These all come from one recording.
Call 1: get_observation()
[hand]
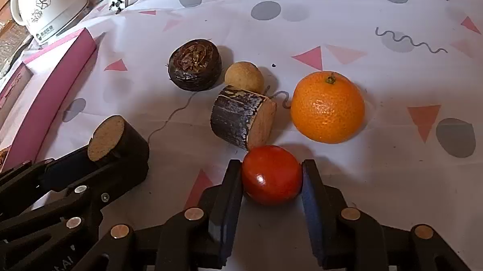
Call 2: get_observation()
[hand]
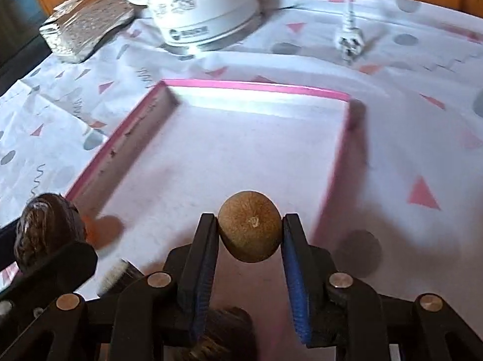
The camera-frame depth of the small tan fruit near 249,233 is 4in.
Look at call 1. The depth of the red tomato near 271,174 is 4in.
